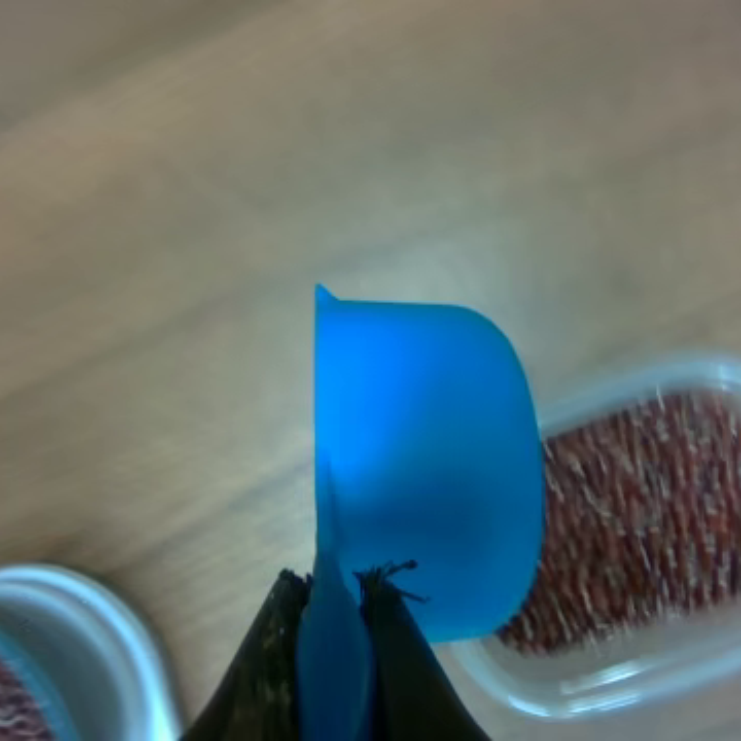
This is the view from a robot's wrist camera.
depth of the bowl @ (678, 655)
265mm
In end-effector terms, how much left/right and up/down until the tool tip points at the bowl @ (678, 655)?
129mm to the right and 144mm down
